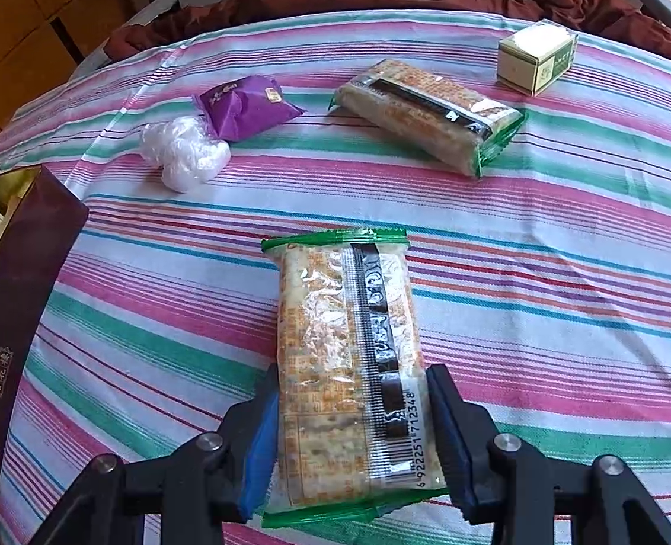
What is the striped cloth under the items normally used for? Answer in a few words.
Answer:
Covering a table
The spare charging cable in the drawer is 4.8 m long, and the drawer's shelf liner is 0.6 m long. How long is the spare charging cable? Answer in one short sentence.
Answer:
The spare charging cable is 4.8 m long.
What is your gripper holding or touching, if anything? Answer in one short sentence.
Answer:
My gripper is around a clear-wrapped pack of crackers with green ends.
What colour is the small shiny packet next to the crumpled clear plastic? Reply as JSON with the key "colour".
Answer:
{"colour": "purple"}
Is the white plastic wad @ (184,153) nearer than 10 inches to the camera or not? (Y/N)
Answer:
Y
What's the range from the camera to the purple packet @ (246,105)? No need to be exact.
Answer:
8 inches
